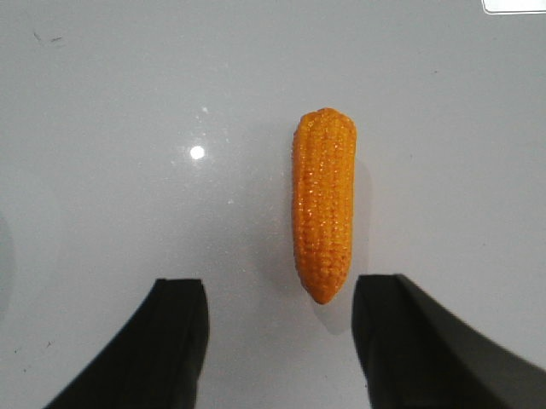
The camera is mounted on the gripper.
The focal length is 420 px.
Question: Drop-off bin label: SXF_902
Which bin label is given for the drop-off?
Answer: SXF_902

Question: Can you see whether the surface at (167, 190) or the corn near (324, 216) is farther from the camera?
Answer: the surface at (167, 190)

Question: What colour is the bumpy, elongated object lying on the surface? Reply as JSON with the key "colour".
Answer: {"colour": "orange"}

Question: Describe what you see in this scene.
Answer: A single orange object shaped like an ear of corn, with a bumpy surface, lies on a plain grey surface. Two dark, blurry gripper fingers reach in from the bottom of the photo. The rest of the surface is mostly empty, with a few small marks.

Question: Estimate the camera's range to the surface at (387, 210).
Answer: 30.9 cm

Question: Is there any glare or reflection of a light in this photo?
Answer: Yes, a small bright spot of light reflects off the surface on the left side.

